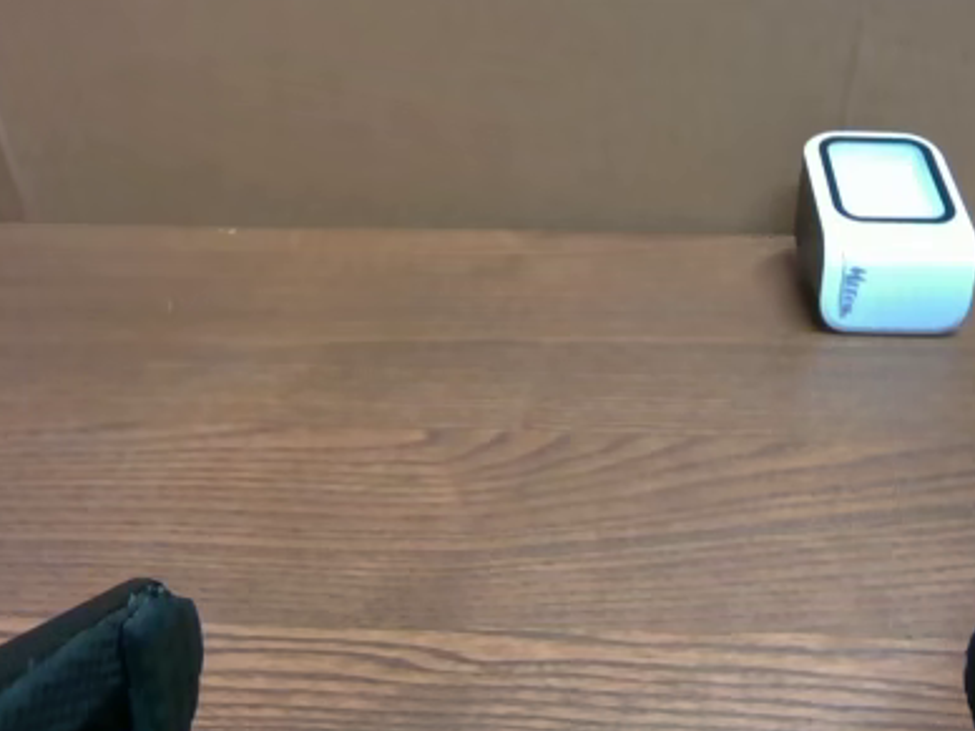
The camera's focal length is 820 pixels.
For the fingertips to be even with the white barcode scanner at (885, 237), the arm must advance 379 mm.
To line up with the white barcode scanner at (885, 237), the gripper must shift right.
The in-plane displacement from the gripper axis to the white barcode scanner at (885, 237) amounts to 181 mm to the right and 83 mm down.
